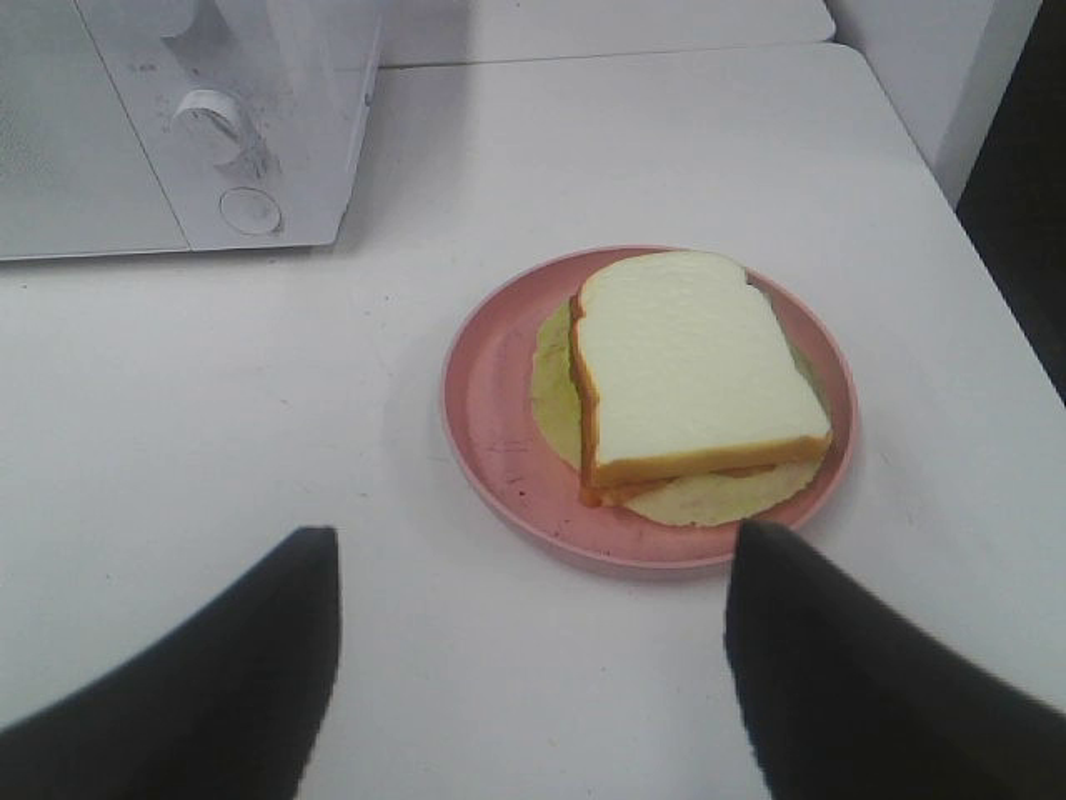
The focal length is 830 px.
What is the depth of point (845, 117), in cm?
62.6
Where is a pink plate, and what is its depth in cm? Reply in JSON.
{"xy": [512, 467], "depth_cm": 42.3}
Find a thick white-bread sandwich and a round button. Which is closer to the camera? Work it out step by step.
Thick white-bread sandwich: at (690, 384), depth ≈ 39.5 cm
Round button: at (250, 209), depth ≈ 50.7 cm
Depths: 39.5 < 50.7
Closer: thick white-bread sandwich
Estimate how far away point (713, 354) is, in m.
0.407
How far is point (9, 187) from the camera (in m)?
0.493
